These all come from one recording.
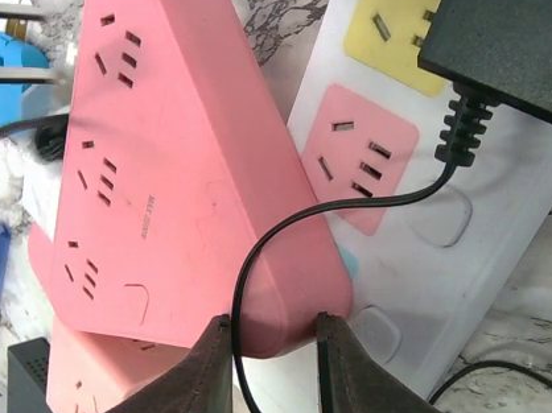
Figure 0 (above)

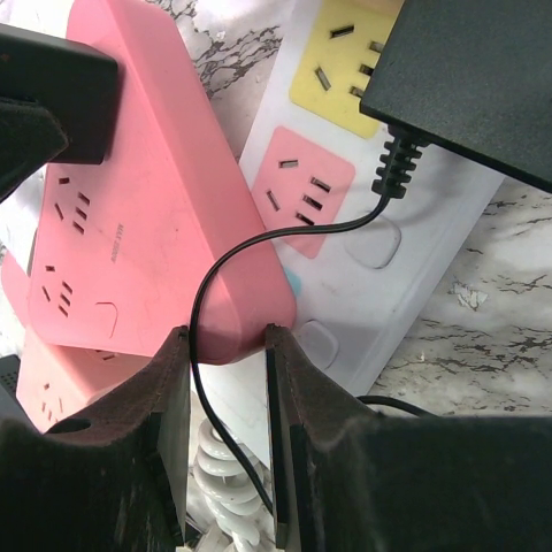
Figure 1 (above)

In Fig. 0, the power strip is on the right.
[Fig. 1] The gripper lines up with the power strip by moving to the right.
